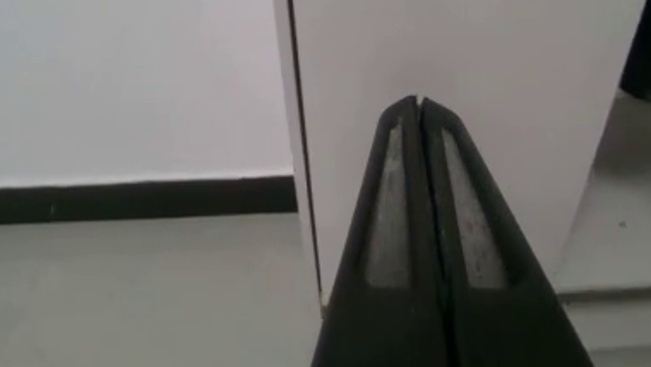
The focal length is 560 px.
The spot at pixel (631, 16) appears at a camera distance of 14.7 inches.
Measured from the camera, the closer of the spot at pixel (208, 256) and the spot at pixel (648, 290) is the spot at pixel (648, 290).
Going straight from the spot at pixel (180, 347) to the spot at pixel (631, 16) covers 25.1 inches.
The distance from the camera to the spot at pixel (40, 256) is 33.8 inches.
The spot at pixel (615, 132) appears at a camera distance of 29.6 inches.
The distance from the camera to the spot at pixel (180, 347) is 29.6 inches.
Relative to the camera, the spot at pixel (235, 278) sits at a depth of 31.9 inches.
